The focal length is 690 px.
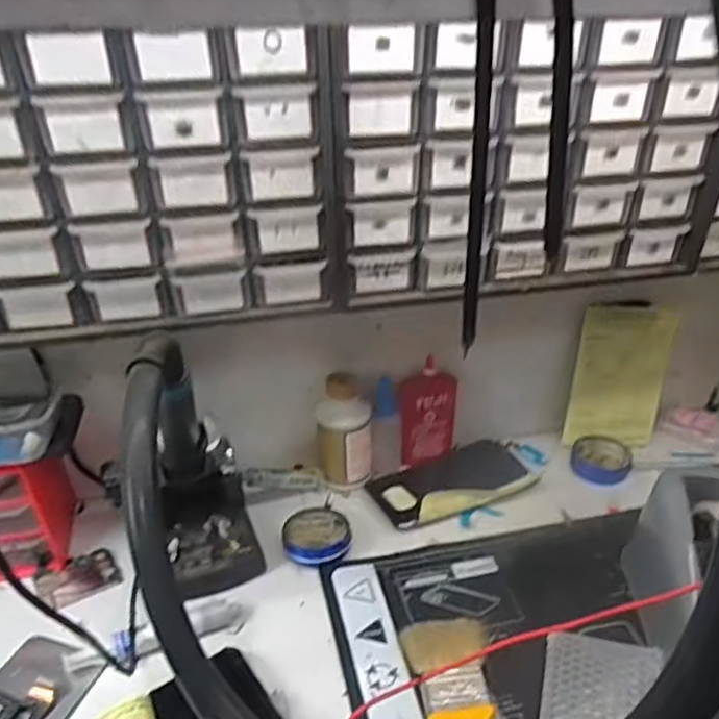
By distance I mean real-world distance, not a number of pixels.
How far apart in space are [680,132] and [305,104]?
26.7 centimetres

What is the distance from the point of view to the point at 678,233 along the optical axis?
21.54 inches

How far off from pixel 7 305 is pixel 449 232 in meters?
0.303

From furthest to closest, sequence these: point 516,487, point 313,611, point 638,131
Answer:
point 516,487 → point 313,611 → point 638,131

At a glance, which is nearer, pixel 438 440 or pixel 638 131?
pixel 638 131

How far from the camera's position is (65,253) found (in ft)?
1.510

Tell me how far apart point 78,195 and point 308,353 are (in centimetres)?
28.2

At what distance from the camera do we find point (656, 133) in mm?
507

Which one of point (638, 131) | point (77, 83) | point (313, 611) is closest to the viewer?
point (77, 83)

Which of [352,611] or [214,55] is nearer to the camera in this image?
[214,55]

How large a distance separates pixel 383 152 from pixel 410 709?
0.388 metres

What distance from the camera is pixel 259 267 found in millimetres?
489

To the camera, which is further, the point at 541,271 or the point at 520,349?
the point at 520,349

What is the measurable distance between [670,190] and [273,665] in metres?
0.471

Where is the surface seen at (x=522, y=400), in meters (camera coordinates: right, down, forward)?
(0.178, 0.048, 0.739)

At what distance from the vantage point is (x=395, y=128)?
0.467 meters

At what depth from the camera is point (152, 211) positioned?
1.514ft

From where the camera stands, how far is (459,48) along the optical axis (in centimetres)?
45.3

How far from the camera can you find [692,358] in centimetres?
78.9

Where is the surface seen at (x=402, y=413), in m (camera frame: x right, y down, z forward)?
(0.044, 0.057, 0.684)

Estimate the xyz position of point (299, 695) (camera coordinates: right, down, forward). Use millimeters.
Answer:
(-45, 253, 485)

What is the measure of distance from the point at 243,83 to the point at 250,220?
3.12 inches

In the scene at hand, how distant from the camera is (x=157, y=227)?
0.465 m
